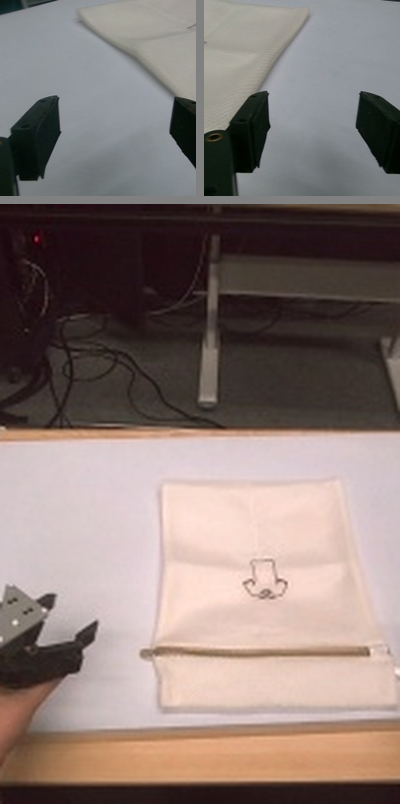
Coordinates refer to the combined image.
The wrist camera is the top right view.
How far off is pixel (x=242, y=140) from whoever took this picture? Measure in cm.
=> 7.0cm
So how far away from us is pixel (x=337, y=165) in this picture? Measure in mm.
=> 152mm
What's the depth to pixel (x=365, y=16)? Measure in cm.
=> 33.7cm
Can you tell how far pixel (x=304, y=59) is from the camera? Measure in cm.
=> 24.6cm
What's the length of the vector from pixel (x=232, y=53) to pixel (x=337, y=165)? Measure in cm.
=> 20.6cm
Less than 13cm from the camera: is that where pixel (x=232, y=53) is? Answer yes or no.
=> no
